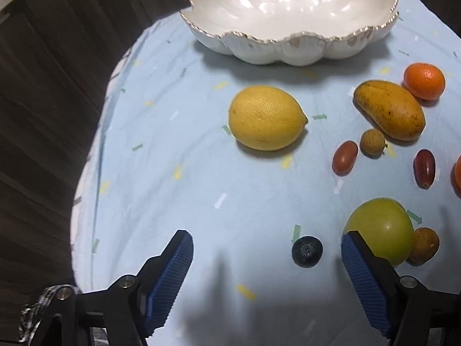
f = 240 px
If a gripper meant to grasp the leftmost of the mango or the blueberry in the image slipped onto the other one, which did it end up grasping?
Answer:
The mango.
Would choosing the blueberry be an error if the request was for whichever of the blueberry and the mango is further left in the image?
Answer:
No.
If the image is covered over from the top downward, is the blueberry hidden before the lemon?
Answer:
No.
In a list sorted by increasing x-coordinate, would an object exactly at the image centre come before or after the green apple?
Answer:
Before.
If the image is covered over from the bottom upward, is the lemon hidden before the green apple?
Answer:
No.
